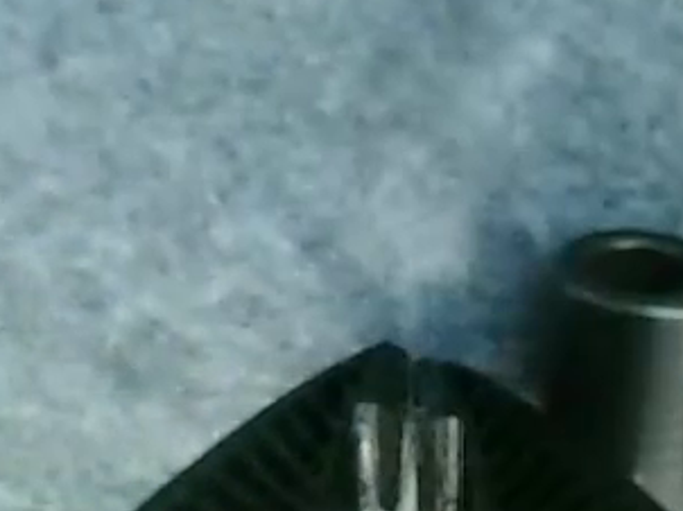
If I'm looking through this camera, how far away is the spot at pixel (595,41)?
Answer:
About 9.6 cm
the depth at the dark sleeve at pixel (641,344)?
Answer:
About 9.6 cm
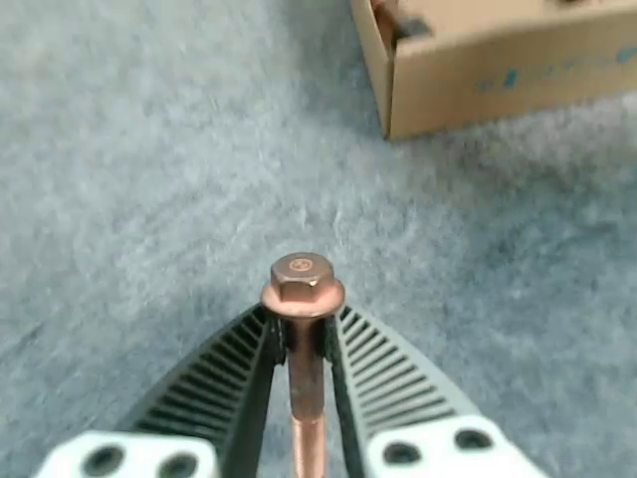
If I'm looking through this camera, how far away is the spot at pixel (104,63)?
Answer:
About 24.1 cm
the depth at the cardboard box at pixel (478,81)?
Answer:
About 17.1 cm
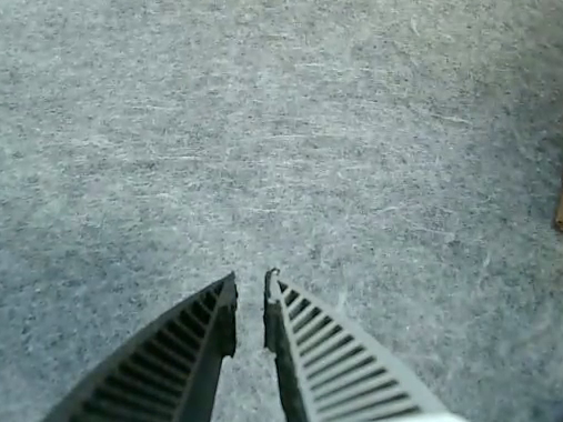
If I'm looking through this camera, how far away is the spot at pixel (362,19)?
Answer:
About 25.7 cm
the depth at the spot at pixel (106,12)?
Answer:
About 23.0 cm
